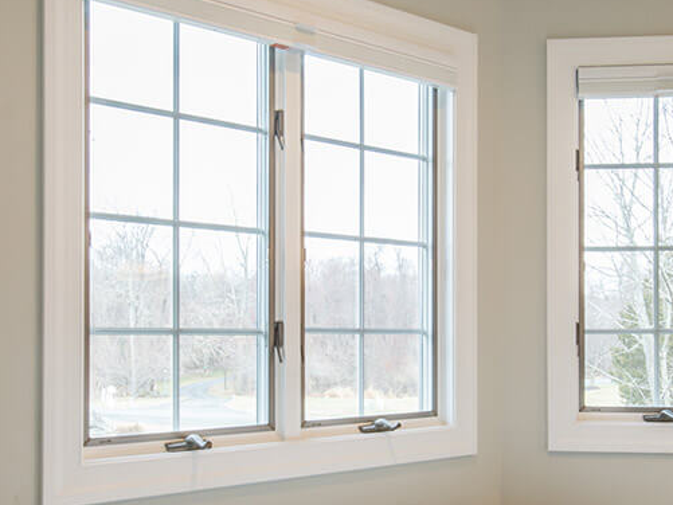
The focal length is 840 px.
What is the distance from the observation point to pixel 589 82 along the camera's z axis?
282 cm

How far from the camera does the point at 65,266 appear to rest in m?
1.98

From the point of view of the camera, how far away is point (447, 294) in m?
2.73

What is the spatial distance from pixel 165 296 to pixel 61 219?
0.34 m

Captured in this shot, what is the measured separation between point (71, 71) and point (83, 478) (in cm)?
95

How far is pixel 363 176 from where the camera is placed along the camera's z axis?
8.66 feet

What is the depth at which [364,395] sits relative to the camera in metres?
2.58

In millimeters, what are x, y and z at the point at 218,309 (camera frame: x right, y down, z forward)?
(-318, 157, 2297)

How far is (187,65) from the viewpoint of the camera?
7.53ft

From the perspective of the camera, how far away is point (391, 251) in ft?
8.79

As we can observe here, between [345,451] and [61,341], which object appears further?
[345,451]

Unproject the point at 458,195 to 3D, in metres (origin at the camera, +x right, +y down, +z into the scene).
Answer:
(0.40, -0.18, 2.75)

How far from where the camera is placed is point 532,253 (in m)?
2.85

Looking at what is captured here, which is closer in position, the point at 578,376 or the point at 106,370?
the point at 106,370

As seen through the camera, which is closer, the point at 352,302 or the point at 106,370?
the point at 106,370

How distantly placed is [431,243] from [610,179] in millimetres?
684

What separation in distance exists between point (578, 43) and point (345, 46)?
2.83 ft

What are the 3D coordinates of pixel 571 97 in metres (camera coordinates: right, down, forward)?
(0.80, -0.52, 2.86)

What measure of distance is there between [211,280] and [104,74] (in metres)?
0.58

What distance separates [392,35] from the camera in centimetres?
263

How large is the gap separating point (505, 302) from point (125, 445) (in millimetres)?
1377
